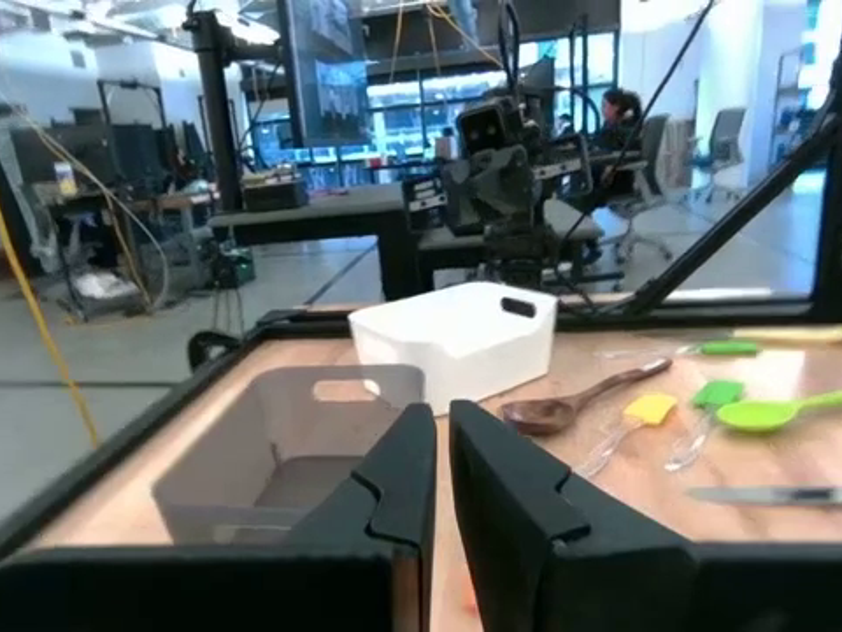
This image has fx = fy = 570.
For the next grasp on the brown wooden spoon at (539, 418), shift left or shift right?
right
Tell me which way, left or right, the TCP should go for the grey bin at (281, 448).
left
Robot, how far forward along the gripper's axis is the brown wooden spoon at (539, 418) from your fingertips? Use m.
0.335 meters
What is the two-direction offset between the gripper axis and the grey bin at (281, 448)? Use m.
left by 0.096 meters, down by 0.208 meters
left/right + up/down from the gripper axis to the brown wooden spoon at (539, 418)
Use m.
right by 0.124 meters, down by 0.190 meters
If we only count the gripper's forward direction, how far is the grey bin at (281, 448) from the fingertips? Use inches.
12.5 inches
